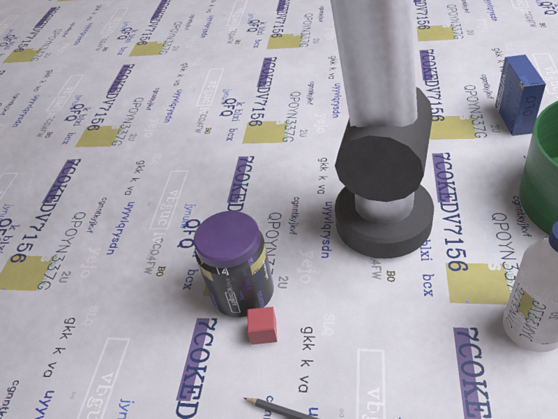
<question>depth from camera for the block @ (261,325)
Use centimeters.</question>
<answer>53.4 centimetres</answer>
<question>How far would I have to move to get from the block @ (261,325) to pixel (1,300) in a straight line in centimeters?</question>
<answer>33.2 centimetres</answer>
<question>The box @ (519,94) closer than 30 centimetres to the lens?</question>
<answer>No</answer>
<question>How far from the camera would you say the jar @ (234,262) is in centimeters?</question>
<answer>50.8 centimetres</answer>
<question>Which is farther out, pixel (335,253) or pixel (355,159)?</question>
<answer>Pixel (335,253)</answer>
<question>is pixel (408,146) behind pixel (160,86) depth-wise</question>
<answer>No</answer>
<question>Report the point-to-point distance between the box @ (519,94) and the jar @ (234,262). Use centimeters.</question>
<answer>44.3 centimetres</answer>
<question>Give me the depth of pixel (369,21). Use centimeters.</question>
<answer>42.9 centimetres</answer>
